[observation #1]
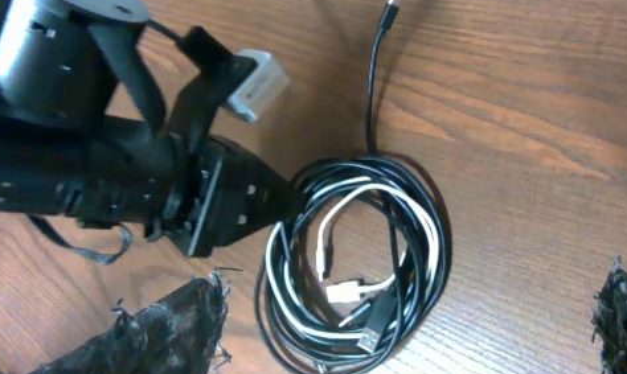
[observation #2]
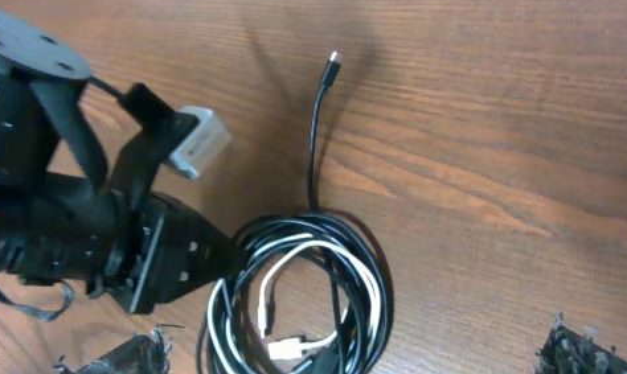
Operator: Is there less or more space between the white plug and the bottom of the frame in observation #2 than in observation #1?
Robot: less
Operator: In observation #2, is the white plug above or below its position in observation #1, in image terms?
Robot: below
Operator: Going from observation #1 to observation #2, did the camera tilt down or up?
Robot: up
